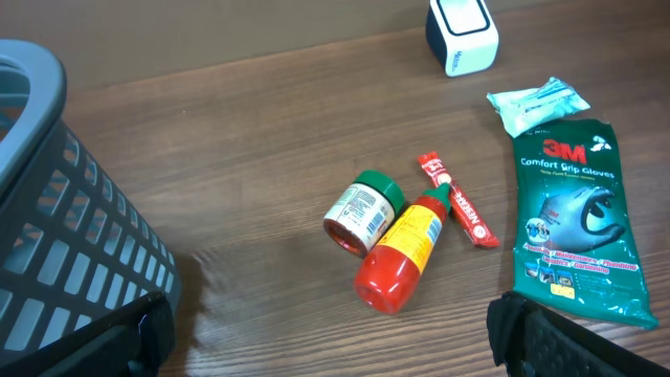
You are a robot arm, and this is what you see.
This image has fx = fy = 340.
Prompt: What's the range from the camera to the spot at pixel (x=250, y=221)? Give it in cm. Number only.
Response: 45.0

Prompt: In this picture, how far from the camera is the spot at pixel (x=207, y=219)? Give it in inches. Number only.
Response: 18.0

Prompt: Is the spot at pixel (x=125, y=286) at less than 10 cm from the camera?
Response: nope

